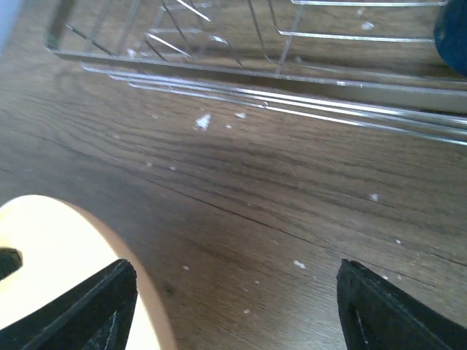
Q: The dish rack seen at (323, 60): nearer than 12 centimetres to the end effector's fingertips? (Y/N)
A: N
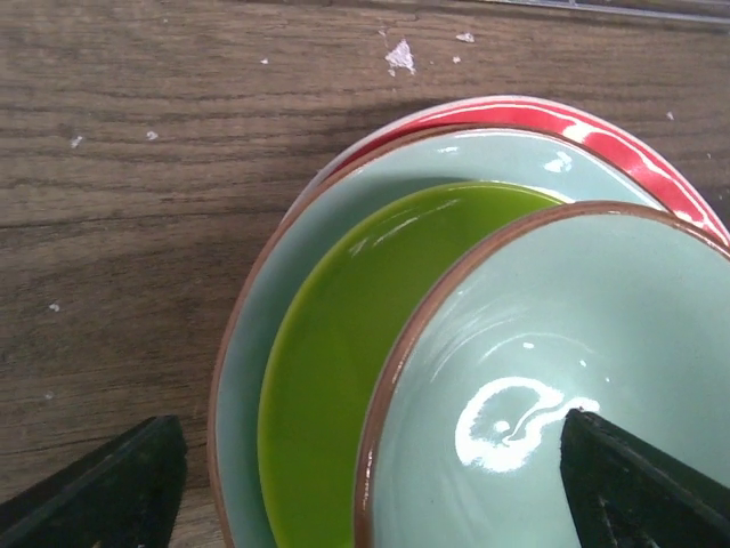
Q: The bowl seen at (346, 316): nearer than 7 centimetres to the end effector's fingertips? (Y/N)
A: Y
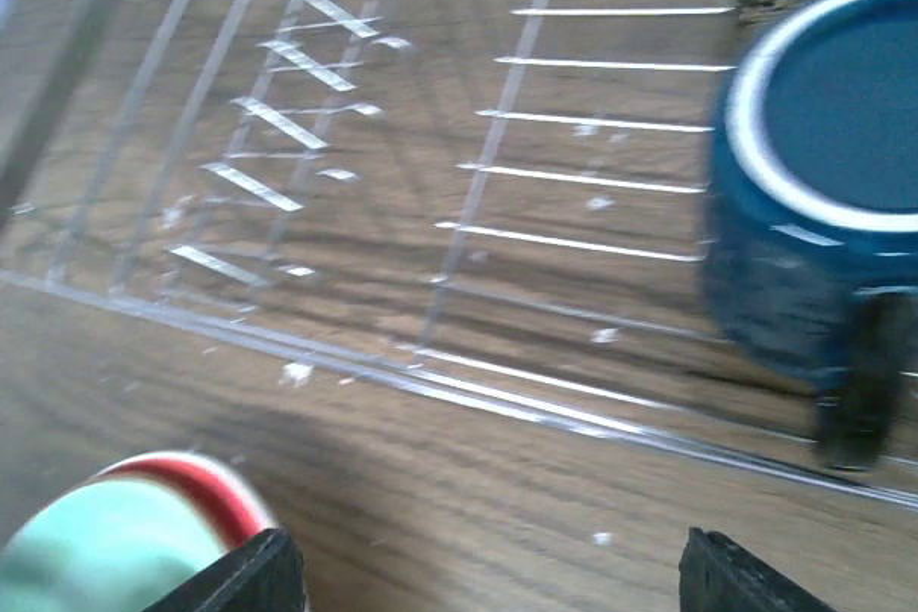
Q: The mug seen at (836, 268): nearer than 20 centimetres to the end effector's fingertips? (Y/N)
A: Y
